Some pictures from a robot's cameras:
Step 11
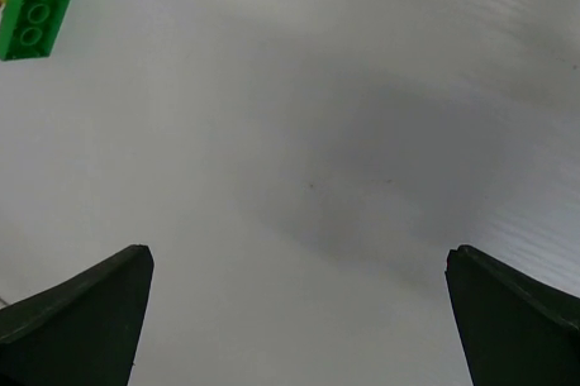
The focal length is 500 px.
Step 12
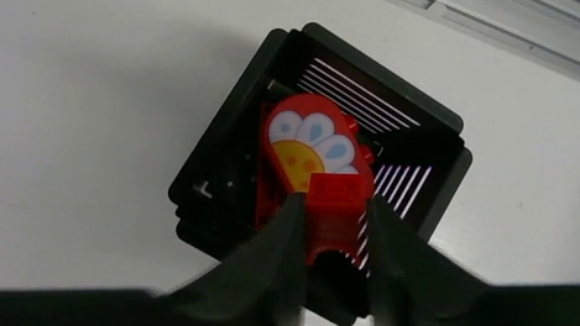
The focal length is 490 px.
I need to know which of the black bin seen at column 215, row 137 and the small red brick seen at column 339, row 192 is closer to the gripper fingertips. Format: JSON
{"estimate": "small red brick"}
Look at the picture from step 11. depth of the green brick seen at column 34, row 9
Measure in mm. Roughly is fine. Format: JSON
{"estimate_mm": 278}
